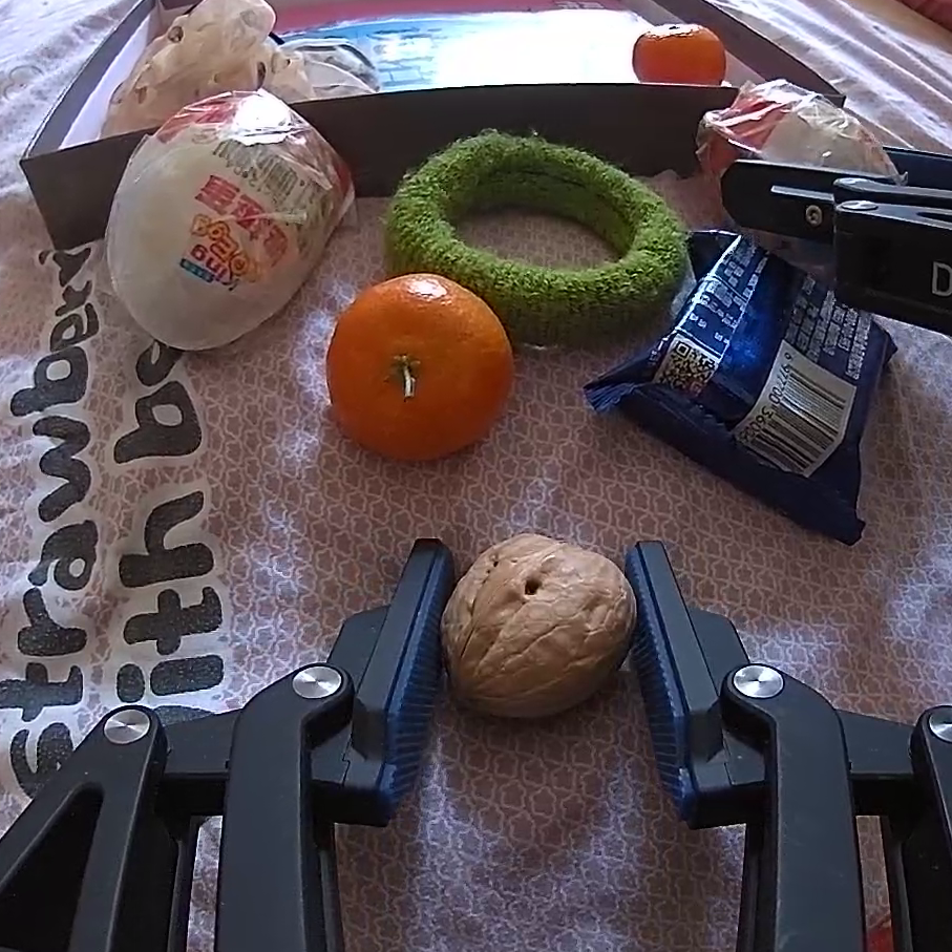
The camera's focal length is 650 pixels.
**Checking: how far is the walnut at 541,621 from my camera right now? Tell me briefly.**
From the lens, the walnut at 541,621 is about 0.094 m away.

**Checking: how far is the blue snack packet at 762,379 from my camera right now? Tell me briefly.**
From the lens, the blue snack packet at 762,379 is about 0.134 m away.

**Checking: how far is the orange at 418,356 from my camera right now? Tell me briefly.**
From the lens, the orange at 418,356 is about 0.121 m away.

**Could you tell me the width of the orange at 418,356? Tell me briefly.**
The orange at 418,356 is approximately 0.037 m in width.

